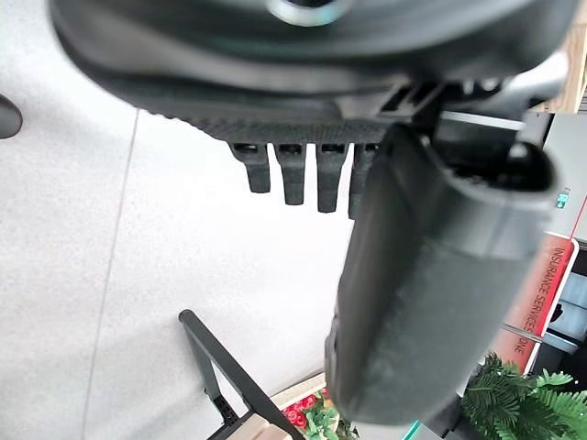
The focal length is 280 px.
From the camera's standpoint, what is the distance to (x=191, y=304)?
66.7 cm

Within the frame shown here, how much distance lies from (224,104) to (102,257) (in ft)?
1.876

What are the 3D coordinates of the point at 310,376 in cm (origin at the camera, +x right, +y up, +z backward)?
(0.9, -60.7, -115.9)

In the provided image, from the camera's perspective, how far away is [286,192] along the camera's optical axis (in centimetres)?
18.2

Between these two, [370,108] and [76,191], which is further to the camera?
[76,191]

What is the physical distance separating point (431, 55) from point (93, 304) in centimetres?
65.4

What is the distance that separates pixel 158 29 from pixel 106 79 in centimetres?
1.7

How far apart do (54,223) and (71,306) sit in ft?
0.513

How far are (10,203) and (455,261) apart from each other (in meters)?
0.581

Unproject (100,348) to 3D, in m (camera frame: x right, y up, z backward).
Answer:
(-0.410, -0.234, -0.549)

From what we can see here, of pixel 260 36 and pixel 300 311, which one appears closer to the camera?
pixel 260 36

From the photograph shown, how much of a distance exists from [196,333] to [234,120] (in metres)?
0.632

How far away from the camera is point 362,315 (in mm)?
70

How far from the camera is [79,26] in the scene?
4.7 cm

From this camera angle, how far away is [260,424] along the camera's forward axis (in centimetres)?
39.6

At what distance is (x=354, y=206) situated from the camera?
137 millimetres

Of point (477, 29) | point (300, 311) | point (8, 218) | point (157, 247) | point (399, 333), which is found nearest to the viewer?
point (477, 29)

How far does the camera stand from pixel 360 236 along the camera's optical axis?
70mm

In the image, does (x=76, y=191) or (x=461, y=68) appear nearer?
(x=461, y=68)

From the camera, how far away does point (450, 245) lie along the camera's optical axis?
5.1cm

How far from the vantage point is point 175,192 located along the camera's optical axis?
55.8cm

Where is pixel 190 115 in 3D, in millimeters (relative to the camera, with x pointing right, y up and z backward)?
(-28, 27, -67)

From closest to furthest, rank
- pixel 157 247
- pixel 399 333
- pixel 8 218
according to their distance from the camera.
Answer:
pixel 399 333
pixel 8 218
pixel 157 247
